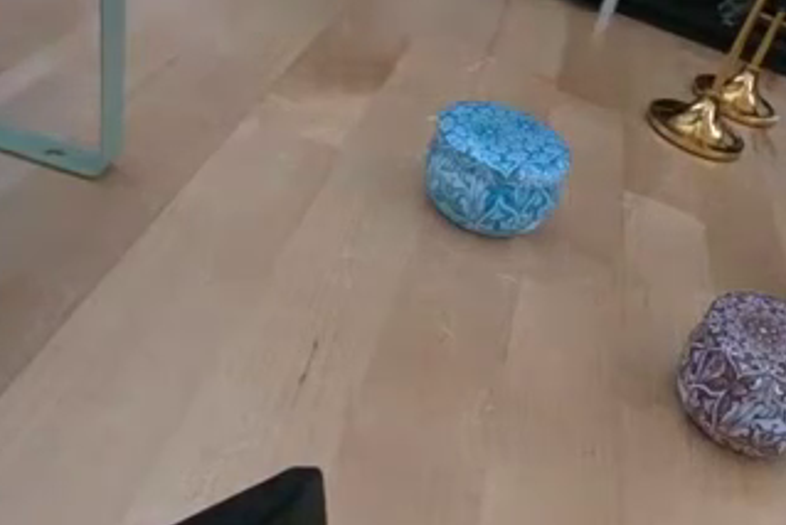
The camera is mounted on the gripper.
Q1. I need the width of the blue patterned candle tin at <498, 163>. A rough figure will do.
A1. around 0.06 m

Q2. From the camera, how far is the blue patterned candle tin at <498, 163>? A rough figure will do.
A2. around 0.34 m

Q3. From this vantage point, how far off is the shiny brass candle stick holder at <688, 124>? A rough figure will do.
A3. around 0.52 m

